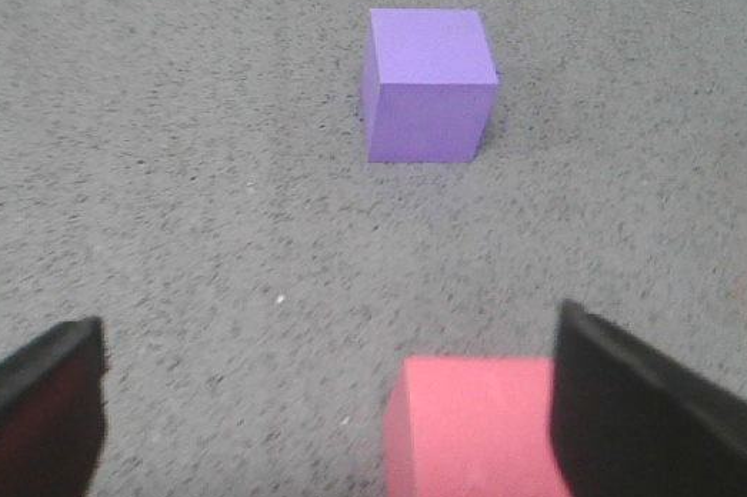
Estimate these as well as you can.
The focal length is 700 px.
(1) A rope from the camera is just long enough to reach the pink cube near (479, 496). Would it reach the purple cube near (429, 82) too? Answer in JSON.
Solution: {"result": "no"}
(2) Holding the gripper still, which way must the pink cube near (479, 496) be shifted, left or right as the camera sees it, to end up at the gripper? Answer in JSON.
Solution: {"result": "left"}
